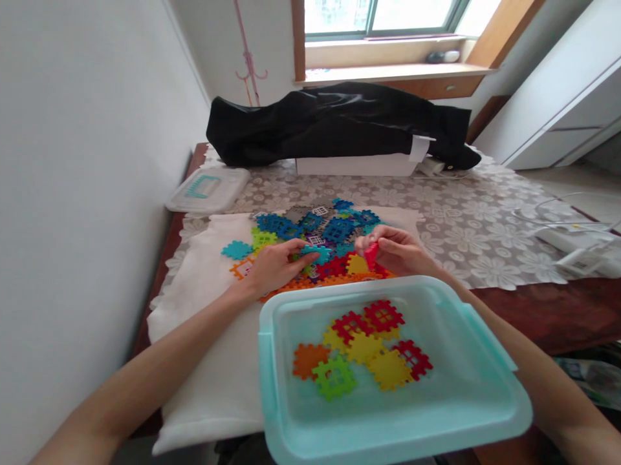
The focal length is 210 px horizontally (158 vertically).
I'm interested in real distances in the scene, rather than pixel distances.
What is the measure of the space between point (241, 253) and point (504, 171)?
858mm

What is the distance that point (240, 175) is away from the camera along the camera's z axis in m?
0.608

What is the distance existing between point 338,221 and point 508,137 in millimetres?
2283

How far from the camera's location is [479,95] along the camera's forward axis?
1.782 meters

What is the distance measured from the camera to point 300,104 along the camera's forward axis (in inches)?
18.95

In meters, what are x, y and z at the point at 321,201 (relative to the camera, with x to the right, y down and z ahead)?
(0.028, -0.101, 0.506)

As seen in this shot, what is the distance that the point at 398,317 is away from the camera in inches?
13.51

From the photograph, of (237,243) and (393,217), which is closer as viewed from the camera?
(237,243)

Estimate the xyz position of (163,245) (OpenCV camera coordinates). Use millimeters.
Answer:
(-341, 41, 462)

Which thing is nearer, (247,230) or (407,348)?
(407,348)

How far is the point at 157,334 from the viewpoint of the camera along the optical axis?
333mm

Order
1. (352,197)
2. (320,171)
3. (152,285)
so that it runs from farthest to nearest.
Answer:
(320,171) → (352,197) → (152,285)

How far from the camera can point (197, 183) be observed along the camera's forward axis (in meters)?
0.580

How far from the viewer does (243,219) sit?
47.2 cm

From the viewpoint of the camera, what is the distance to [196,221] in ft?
1.597

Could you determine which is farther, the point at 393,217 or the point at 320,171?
the point at 320,171

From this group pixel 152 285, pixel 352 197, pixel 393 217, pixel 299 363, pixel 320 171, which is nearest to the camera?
pixel 299 363

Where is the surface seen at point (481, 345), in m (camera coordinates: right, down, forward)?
(0.181, 0.160, 0.230)

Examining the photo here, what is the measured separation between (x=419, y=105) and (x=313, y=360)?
756mm

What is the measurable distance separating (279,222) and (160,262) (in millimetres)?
278

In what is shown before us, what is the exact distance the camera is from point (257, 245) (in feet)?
1.410

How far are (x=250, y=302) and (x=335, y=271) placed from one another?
16.7 centimetres

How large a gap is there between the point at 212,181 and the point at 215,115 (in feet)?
0.768
